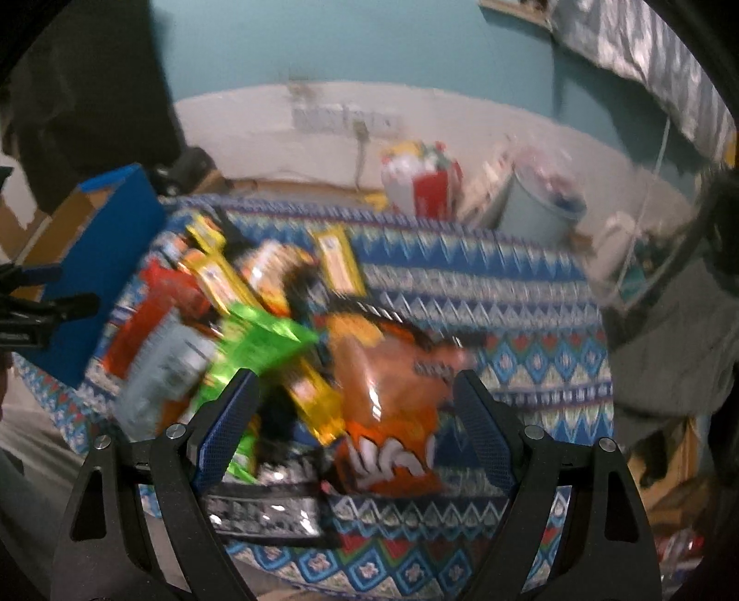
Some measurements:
In this image, the depth of point (523,418) is roughly 8.7 inches.
The distance of point (363,401) from point (241,448) is about 3.9 inches.
The straight-line distance between point (523,418) and point (258,313) is 10.2 inches.
Measured point to point, point (157,177) and point (374,507) are 43.8 inches apart.
Between point (516,391) and point (157,177), the one more in the foreground is point (516,391).
Point (374,507) appears at a camera distance of 7.2 inches.
The z-distance from the camera to point (363,401) is 5.9 inches.
